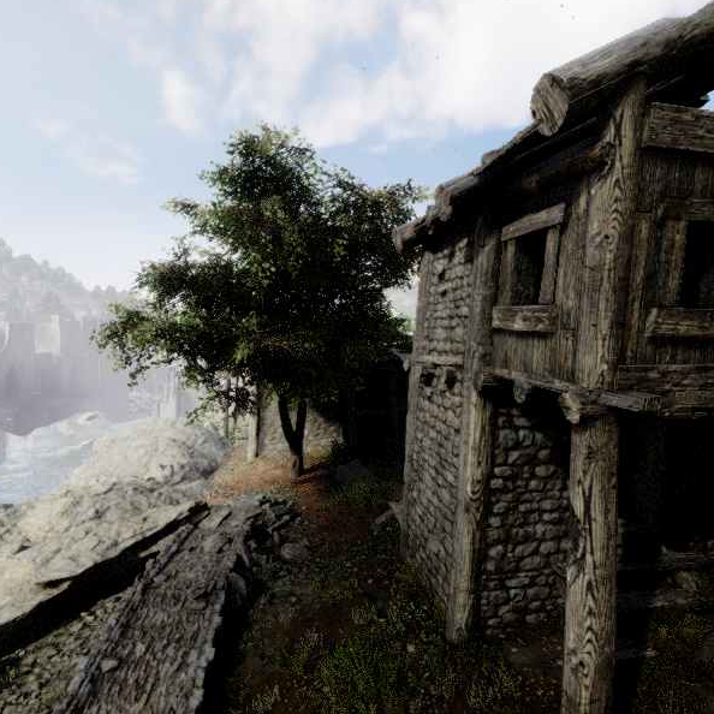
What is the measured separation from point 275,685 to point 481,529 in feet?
12.9

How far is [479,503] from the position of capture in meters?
6.20

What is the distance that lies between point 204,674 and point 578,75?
926 cm

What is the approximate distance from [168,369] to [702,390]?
2271 inches

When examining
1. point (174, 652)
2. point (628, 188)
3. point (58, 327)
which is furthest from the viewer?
point (58, 327)

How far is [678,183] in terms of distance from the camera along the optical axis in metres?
4.11

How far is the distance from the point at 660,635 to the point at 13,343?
6895 cm

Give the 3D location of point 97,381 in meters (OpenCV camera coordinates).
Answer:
(-47.43, 4.47, 69.42)

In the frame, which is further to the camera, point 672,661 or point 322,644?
point 322,644

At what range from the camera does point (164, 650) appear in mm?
6635

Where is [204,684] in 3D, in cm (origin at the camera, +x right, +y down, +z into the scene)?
(-235, 505, 598)

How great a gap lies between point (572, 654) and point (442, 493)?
3193mm

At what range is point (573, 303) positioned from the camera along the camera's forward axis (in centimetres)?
446

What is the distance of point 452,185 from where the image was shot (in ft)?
18.2

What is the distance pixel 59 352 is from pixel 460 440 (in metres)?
72.6

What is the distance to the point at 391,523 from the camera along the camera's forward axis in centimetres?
1099

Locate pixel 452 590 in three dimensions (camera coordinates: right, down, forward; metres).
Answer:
(1.56, 3.84, 6.43)

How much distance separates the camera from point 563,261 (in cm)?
465

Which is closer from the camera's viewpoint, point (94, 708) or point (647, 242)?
point (647, 242)

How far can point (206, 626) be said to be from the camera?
7095 mm

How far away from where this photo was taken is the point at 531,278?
225 inches

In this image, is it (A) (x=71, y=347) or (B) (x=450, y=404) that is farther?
(A) (x=71, y=347)

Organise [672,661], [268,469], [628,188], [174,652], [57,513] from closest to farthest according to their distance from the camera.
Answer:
[628,188] → [672,661] → [174,652] → [57,513] → [268,469]
